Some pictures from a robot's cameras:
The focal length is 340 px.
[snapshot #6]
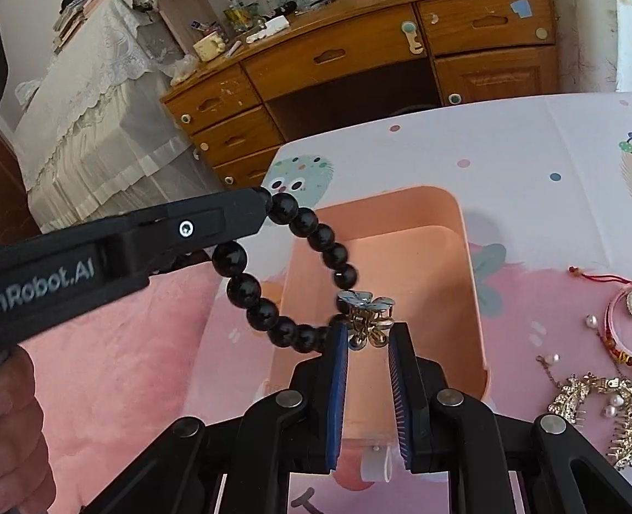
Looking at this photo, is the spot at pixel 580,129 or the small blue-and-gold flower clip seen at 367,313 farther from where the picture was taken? The spot at pixel 580,129
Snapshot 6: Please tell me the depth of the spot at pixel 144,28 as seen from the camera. Roughly 93.9cm
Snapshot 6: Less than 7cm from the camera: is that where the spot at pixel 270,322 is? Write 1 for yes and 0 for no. 0
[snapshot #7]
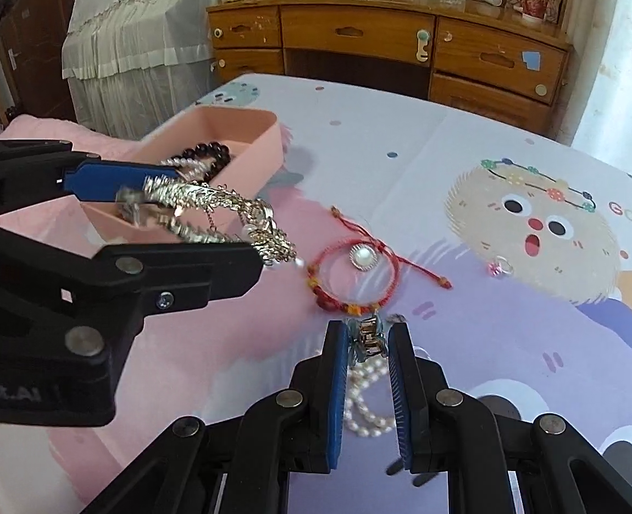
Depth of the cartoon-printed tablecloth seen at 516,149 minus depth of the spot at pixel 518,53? Roughly -28.1cm
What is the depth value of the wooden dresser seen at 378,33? Roughly 77.2cm
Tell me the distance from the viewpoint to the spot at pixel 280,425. Roughly 7.1cm
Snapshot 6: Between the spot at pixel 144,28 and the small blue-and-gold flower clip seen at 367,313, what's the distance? Roughly 137.1cm
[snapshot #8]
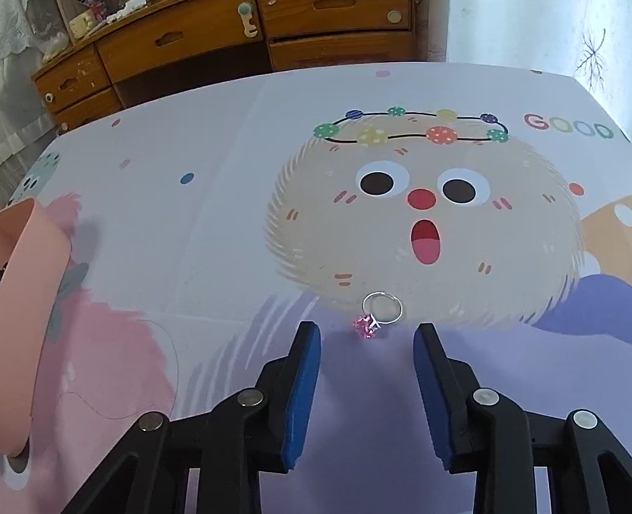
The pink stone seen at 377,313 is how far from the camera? Roughly 13.8cm
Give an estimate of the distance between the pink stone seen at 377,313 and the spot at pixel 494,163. Roughly 11.9cm
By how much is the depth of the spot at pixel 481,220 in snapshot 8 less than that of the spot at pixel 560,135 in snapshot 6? 10.6cm
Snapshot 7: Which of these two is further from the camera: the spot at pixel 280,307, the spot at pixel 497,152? The spot at pixel 497,152
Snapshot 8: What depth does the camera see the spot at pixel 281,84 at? Roughly 27.4cm
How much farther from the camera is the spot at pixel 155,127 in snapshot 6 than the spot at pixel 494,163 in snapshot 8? 92.0cm
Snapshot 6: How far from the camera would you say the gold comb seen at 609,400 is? Roughly 13.0cm
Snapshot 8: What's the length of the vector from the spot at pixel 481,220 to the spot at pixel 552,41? Roughly 31.3cm
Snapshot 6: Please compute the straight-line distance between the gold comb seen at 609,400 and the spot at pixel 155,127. Roughly 136.1cm
